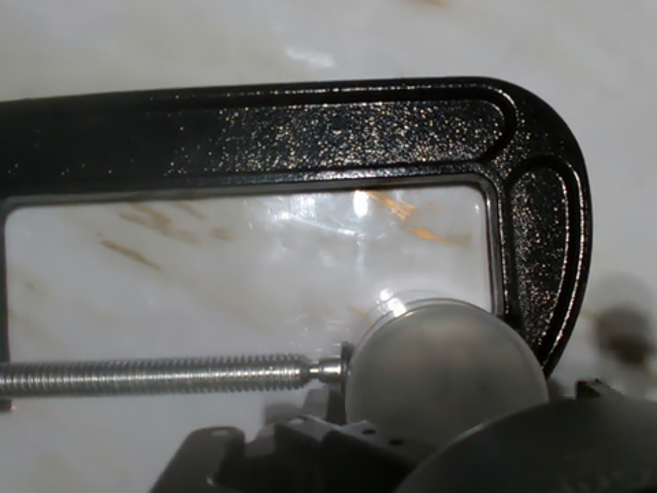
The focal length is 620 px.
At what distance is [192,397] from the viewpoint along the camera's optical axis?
0.280 metres

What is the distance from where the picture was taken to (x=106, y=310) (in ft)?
0.926

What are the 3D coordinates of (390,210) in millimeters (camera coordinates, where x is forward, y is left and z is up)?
(279, -28, 16)

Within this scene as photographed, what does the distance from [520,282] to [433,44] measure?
11.4cm

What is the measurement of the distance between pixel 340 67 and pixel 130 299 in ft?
0.463

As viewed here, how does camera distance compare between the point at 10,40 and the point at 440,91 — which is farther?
the point at 10,40

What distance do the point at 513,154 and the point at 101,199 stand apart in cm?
18.4

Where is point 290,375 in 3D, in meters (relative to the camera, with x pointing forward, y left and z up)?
(0.263, 0.016, -0.055)

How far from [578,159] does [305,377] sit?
14.9 centimetres

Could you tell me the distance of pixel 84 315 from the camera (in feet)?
0.928

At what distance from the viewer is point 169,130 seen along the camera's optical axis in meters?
0.271

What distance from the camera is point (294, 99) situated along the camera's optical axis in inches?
10.58

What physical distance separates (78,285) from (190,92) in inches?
3.95

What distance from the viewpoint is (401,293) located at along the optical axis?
27.9 cm

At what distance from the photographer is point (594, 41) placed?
278 mm

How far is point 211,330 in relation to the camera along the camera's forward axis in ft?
0.920

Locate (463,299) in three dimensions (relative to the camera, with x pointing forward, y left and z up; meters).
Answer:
(0.279, -0.061, -0.024)

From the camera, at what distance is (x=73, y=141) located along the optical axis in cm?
27.3

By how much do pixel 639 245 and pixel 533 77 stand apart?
3.52 inches
